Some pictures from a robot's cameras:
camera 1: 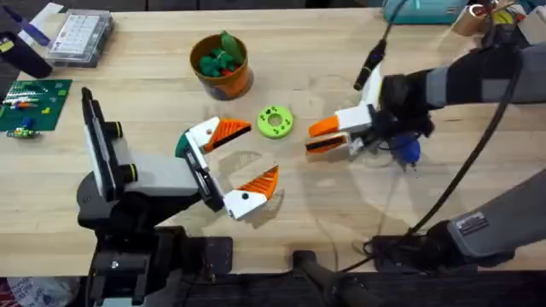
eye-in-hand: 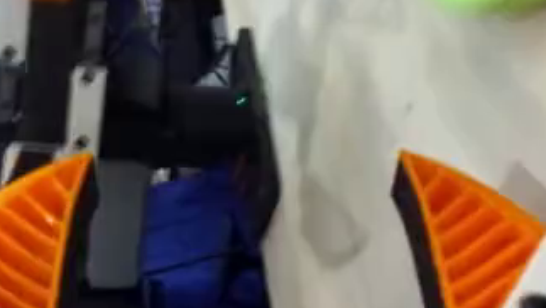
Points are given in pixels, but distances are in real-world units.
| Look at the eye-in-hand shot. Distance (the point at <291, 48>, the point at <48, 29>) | 17.6 centimeters |
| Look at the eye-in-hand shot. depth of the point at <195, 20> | 96.7 centimeters |
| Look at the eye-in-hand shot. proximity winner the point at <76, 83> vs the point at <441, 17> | the point at <441, 17> |
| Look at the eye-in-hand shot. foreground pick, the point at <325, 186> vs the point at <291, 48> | the point at <325, 186> |
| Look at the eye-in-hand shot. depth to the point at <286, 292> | 43.7 centimeters |
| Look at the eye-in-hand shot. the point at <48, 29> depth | 34.8 centimeters |
